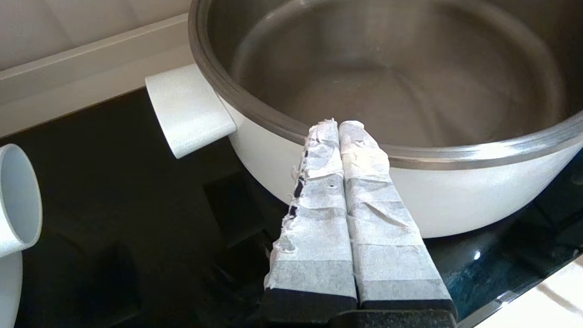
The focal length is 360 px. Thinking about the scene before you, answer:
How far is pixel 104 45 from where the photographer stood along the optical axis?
1.394ft

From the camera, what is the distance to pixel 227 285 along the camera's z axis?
267mm

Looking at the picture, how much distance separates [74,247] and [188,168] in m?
0.11

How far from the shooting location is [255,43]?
0.35 m

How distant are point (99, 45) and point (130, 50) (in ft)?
0.11

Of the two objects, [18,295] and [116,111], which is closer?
[18,295]

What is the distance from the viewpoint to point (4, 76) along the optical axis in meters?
0.40

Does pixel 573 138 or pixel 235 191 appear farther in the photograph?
pixel 235 191

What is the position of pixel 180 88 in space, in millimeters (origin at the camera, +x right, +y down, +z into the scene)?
(-75, -51, 247)

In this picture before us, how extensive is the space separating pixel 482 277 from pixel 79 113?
1.365ft

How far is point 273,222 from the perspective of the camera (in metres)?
0.29

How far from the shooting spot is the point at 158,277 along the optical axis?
278 millimetres

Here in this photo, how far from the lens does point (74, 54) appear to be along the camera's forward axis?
41.7cm

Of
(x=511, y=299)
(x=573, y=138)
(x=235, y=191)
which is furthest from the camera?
(x=235, y=191)

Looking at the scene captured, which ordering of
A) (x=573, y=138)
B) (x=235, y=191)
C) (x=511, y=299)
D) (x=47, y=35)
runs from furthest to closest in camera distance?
(x=47, y=35) → (x=235, y=191) → (x=511, y=299) → (x=573, y=138)

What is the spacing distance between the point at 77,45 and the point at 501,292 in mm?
504

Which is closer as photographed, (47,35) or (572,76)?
(572,76)

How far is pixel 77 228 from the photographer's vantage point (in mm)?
308

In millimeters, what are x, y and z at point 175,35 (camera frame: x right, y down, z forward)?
(-144, -159, 447)

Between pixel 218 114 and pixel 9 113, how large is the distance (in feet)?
0.99

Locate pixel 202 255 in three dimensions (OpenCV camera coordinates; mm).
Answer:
(-69, 71, 283)

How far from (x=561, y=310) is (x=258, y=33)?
1.118ft

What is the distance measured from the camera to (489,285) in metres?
0.25
